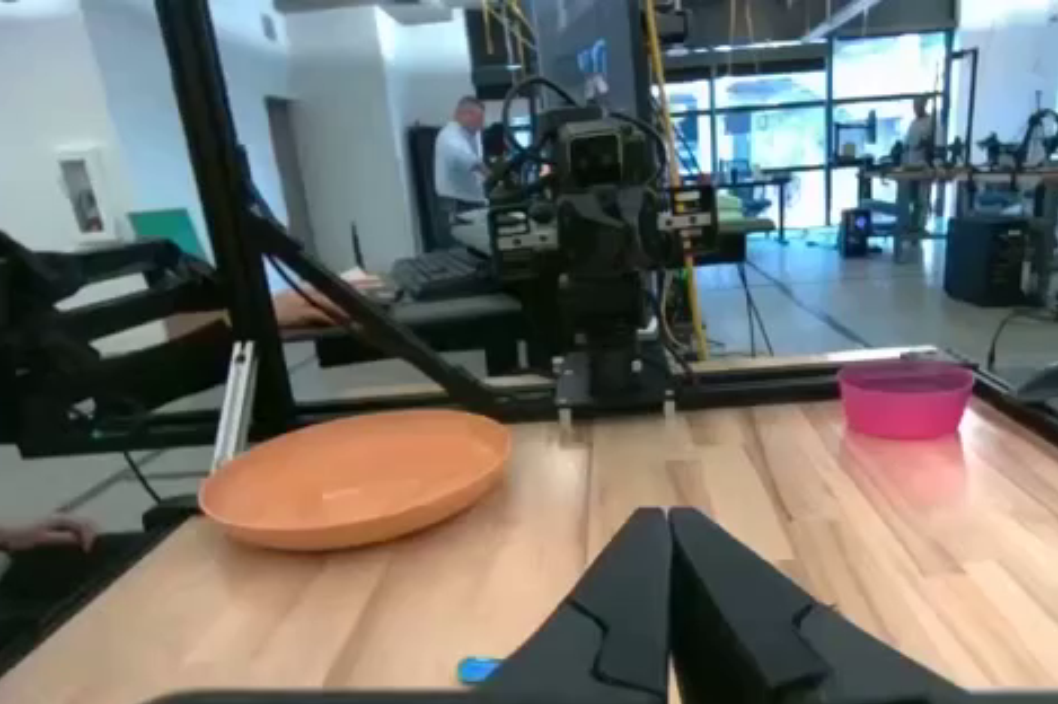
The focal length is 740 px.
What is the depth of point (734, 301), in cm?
439.6
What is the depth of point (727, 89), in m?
5.21
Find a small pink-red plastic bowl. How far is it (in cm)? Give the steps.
Position in the image: (905, 396)
Endpoints: (842, 400), (966, 400)
Size in pixels = 966 - 842 = 124 px
Physical size ≈ 10.3 cm
Depth = focal length × physical size / size in pixels = 740 × 10.3 / 124 = 61.5 cm
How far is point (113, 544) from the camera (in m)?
0.58
